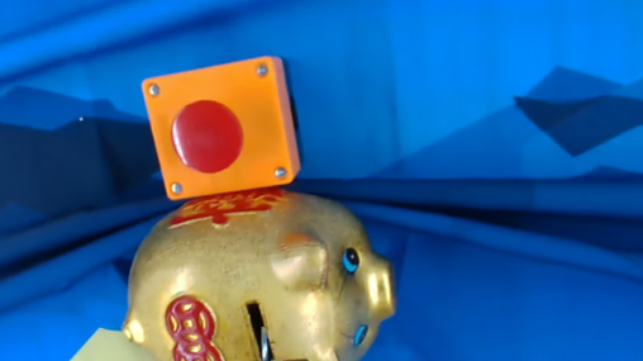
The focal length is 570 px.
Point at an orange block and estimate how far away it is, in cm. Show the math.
Pixel: (219, 105)
Endpoints: (211, 67), (233, 191)
Size in the image = sqrt((233 - 211)^2 + (191 - 67)^2) = 126 px
Actual size ≈ 7.1 cm
Distance = focal length * actual size / size in the image = 570 * 7.1 / 126 = 32.1 cm
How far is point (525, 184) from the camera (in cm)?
37.1
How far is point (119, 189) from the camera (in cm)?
42.4
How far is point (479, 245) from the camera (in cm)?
38.8
